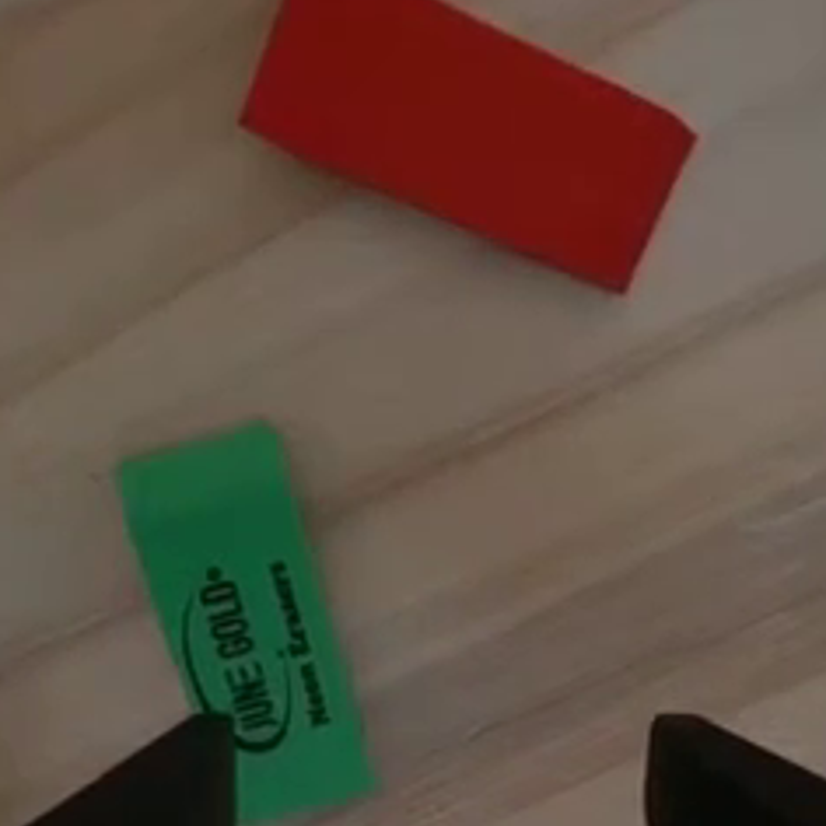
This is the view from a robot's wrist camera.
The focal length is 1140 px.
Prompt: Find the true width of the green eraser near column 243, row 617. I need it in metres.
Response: 0.02 m

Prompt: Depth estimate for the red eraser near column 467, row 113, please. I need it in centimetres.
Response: 12 cm

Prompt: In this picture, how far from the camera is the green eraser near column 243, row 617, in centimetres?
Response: 14 cm

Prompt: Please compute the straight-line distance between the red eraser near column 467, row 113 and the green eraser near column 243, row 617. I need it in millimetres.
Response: 64 mm

